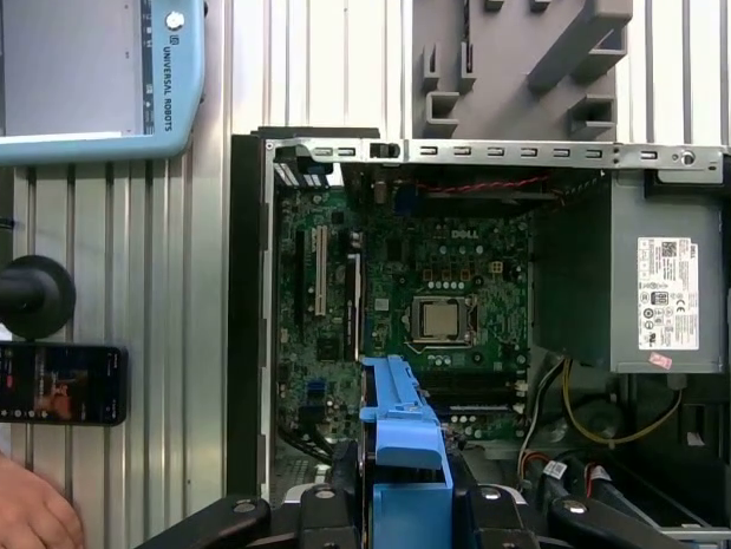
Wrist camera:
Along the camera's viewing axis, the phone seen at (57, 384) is 458 millimeters out.
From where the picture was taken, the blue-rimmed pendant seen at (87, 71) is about 448 millimeters away.
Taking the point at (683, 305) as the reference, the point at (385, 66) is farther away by 162 millimeters.
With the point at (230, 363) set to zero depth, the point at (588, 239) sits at 53 millimeters.
